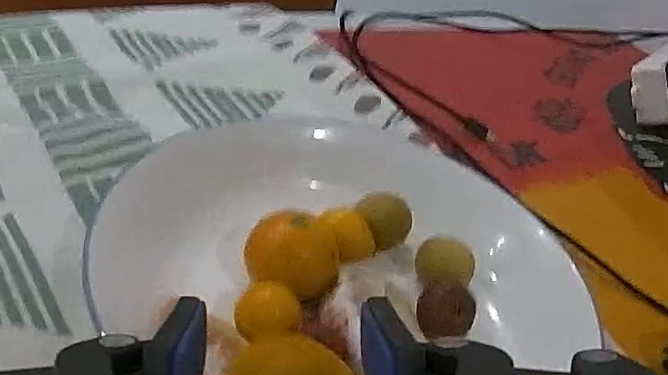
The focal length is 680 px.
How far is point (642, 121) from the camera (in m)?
0.535
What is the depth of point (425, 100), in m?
0.477
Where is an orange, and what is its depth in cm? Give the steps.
Position in the image: (286, 249)
Endpoints: (250, 235), (338, 271)
Size in the image = sqrt((338 - 250)**2 + (271 - 235)**2) = 95 px
Real size ~ 3.8 cm
Depth = focal length * real size / size in the image = 680 * 3.8 / 95 = 27.2 cm
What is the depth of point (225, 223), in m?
0.297
